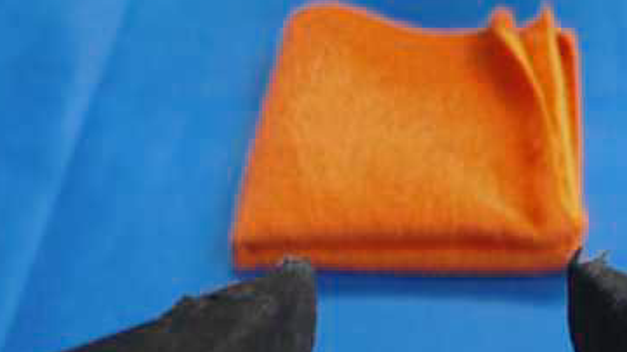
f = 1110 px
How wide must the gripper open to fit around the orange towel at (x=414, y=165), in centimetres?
13.9 centimetres
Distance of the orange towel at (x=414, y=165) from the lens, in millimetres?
458 millimetres
